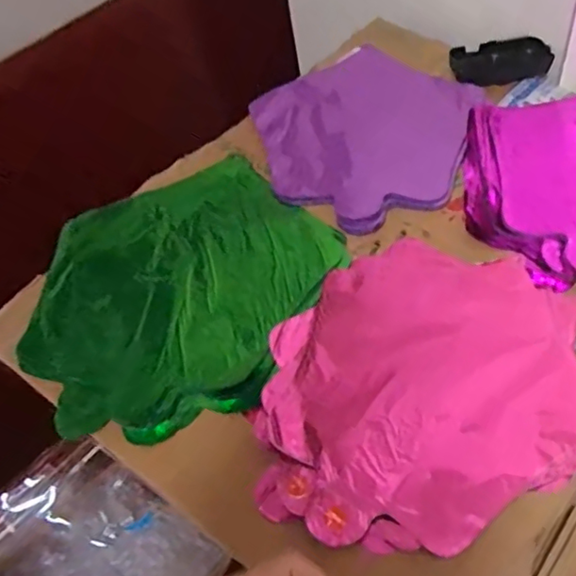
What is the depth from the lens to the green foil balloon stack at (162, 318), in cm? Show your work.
Opposite edges: (20, 367), (346, 240)
Real size across the view ~ 29.9 cm
Size in the image = sqrt((346 - 20)**2 + (367 - 240)**2) = 350 px
Focal length ~ 610 px
Depth = focal length * real size / size in the image = 610 * 29.9 / 350 = 52.1 cm
